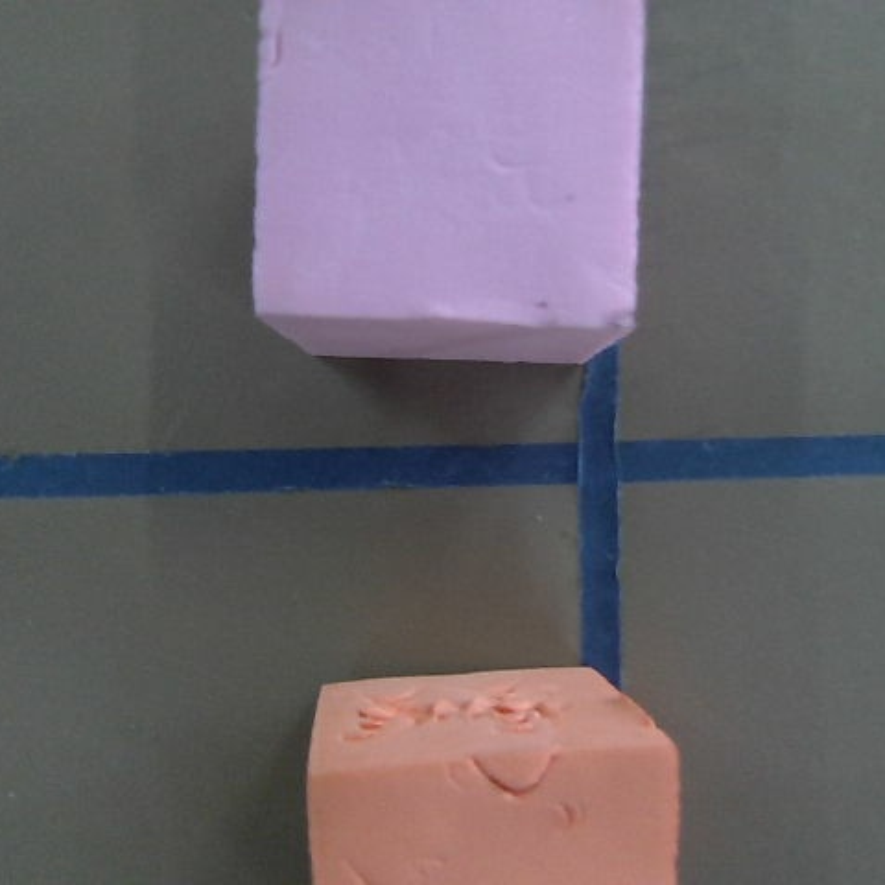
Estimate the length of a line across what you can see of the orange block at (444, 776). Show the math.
Real span ≈ 5.9 cm
Opposite edges: (306, 776), (679, 776)
Apparent span = 679 - 306 = 373 px
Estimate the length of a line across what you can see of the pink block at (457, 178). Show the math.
Real span ≈ 6.1 cm
Opposite edges: (257, 173), (638, 183)
Apparent span = √((638 - 257)² + (183 - 173)²) = 381 px
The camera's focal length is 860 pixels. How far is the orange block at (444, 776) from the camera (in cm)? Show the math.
Depth = focal length · real span / apparent span = 860 · 5.9 / 373 = 13.6 cm
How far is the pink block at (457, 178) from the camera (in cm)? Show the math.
Depth = focal length · real span / apparent span = 860 · 6.1 / 381 = 13.8 cm
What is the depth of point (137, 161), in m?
0.19
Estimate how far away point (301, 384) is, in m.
0.19
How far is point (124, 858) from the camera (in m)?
0.19
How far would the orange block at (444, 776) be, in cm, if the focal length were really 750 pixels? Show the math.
Depth = focal length · real span / apparent span = 750 · 5.9 / 373 = 11.9 cm
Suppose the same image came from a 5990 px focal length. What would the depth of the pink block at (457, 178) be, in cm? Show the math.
Depth = focal length · real span / apparent span = 5990 · 6.1 / 381 = 95.9 cm
